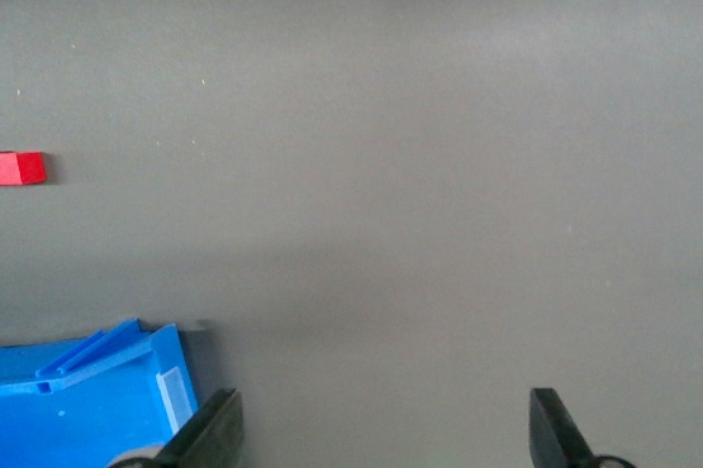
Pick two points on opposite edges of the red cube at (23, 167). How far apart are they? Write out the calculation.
True size ≈ 3.6 cm
Edge pixels: (23, 152), (23, 184)
Size in the image = 184 − 152 = 32 px
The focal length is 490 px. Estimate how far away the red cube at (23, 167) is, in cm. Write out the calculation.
Depth = focal length × true size ÷ size in the image = 490 × 3.6 ÷ 32 = 55.1 cm
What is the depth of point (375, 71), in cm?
54.1
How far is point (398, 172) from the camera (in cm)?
57.1
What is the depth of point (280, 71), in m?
0.544
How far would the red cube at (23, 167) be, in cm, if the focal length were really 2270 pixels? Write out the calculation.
Depth = focal length × true size ÷ size in the image = 2270 × 3.6 ÷ 32 = 255.4 cm
